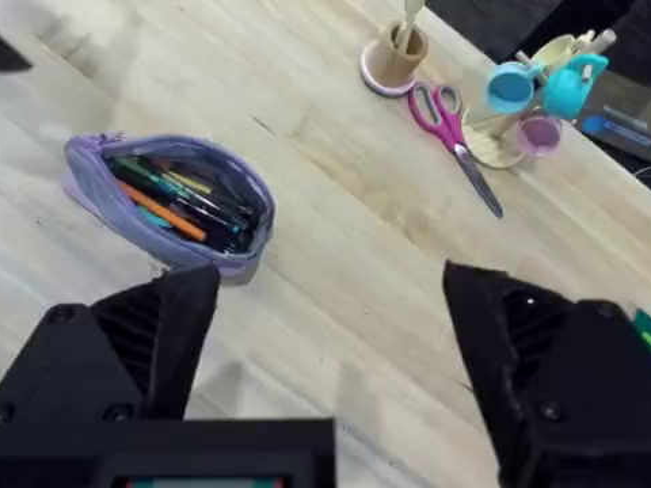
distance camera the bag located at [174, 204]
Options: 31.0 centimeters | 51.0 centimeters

51.0 centimeters

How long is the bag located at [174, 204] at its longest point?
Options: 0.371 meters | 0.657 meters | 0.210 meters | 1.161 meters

0.210 meters

